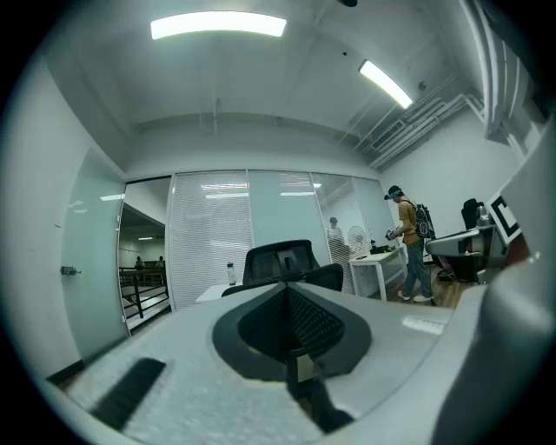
depth reading for pixel (188, 244):
4.6 feet
pixel (363, 254) z distance from camera:
6.8 feet
closer to camera (pixel (341, 223) vs pixel (226, 247)):
pixel (226, 247)
pixel (307, 195) distance to camera:
6.7 feet
farthest of pixel (272, 132) and pixel (288, 222):
pixel (272, 132)
